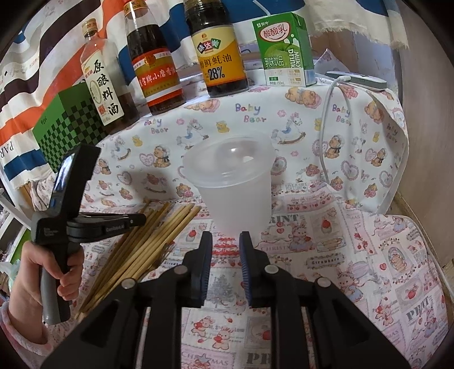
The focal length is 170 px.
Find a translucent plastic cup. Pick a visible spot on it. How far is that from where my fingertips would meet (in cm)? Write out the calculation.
Where the fingertips would meet: pixel (227, 239), depth ≈ 12.9 cm
Translucent plastic cup: pixel (223, 176), depth ≈ 14.2 cm
Ahead = object depth − fingertip depth = 14.2 − 12.9 = 1.3 cm
Right of the fingertips ≈ -0.3 cm
Down from the fingertips ≈ -4.9 cm
Straight-line distance = √(ahead² + right² + down²) = √(1.3² + (-0.3)² + (-4.9)²) = 5.1 cm
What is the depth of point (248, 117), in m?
0.20
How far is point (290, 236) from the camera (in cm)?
18.8
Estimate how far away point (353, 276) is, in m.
0.12
